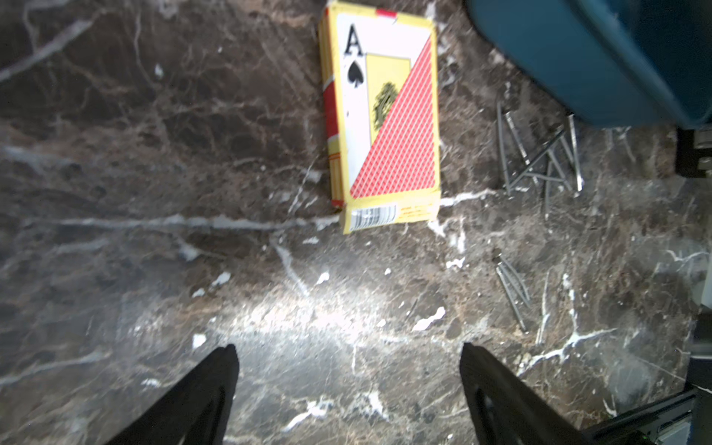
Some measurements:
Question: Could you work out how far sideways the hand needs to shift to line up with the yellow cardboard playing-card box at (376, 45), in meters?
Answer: right by 0.014

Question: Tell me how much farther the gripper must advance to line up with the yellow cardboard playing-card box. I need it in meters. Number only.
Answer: 0.089

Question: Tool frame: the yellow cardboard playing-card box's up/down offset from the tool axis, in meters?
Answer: up by 0.103

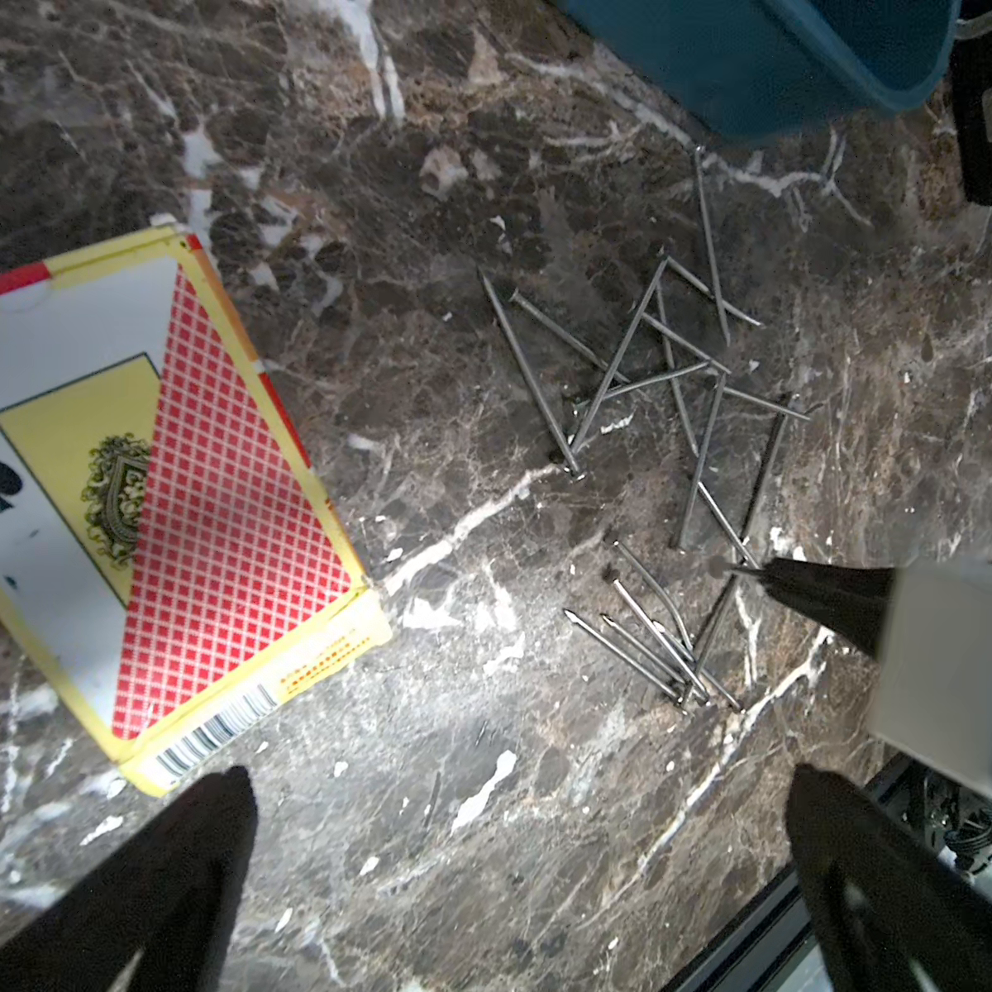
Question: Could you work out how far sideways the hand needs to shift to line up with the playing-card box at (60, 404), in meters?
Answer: left by 0.093

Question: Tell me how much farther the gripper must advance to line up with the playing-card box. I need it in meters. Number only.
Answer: 0.044

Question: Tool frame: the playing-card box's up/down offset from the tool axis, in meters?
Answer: up by 0.050

